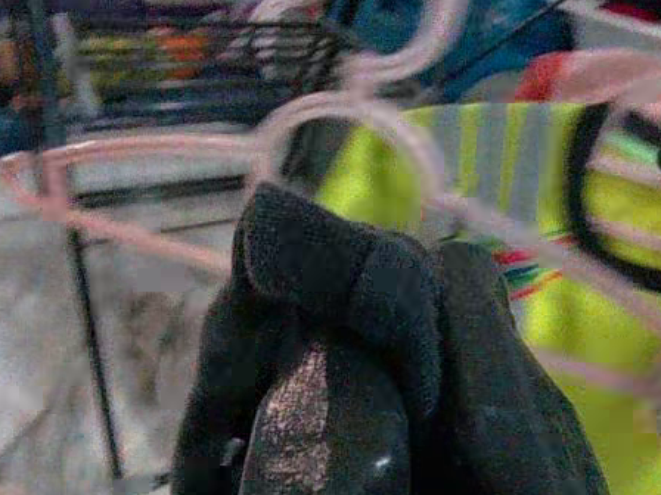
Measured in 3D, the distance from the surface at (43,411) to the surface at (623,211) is eight hundred ninety-six millimetres.
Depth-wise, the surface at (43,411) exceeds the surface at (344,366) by eight hundred eighty-three millimetres.
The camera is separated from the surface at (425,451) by sixty-six millimetres.
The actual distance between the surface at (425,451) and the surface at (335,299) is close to nineteen millimetres.
